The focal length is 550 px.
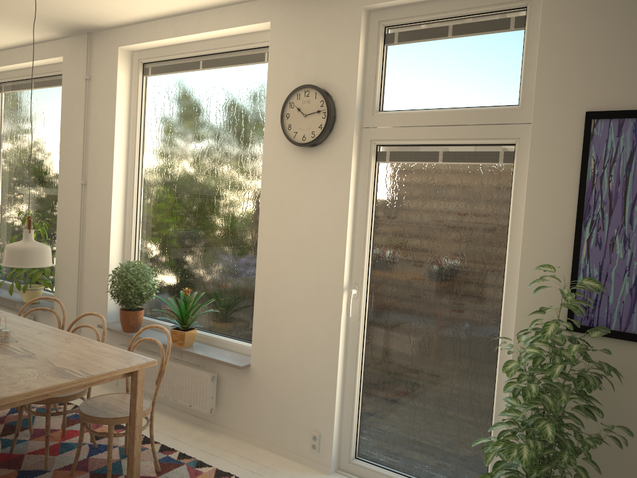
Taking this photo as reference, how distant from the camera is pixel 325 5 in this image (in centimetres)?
328

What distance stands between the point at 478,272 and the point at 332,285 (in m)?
0.85

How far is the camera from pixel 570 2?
2533 millimetres

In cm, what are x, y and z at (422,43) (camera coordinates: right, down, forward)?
(58, -106, 307)

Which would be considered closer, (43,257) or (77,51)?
(43,257)

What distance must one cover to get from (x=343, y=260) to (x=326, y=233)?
0.65 ft

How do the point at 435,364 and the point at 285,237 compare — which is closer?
the point at 435,364

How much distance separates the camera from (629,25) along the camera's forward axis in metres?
2.40

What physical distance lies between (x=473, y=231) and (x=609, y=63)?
1.00 meters

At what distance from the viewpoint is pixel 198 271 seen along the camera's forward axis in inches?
163

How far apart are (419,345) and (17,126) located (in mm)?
4705

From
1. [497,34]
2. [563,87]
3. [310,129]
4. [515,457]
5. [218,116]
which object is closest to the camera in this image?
[515,457]

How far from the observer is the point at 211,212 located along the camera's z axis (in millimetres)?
4069

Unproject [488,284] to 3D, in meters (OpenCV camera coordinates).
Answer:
(0.89, 0.26, 2.88)

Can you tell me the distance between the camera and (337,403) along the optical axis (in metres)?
3.29

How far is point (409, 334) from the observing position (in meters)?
3.13

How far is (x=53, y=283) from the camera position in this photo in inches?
207

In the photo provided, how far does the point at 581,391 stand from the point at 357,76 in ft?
6.53

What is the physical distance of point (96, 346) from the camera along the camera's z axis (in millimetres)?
3016

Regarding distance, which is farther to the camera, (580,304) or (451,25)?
(451,25)

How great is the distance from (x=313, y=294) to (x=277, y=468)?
107 cm

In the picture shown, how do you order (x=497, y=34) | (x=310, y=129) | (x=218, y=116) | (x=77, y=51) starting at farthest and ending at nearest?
(x=77, y=51)
(x=218, y=116)
(x=310, y=129)
(x=497, y=34)

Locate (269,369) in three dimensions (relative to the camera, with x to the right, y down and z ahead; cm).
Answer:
(-32, 87, 356)
